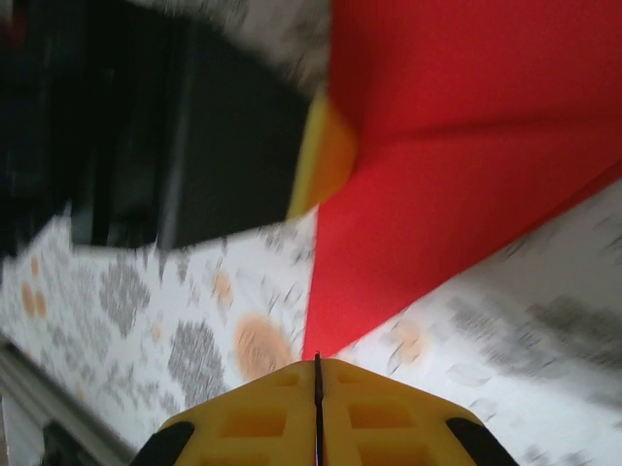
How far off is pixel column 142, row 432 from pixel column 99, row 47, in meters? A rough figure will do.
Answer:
0.27m
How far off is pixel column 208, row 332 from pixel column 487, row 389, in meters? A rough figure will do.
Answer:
0.14m
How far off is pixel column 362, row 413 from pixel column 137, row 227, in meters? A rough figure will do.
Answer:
0.07m
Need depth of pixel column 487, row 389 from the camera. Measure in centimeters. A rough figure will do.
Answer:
12cm
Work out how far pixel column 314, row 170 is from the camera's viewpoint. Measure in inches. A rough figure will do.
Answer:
4in
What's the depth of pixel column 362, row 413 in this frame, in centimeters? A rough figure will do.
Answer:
7cm
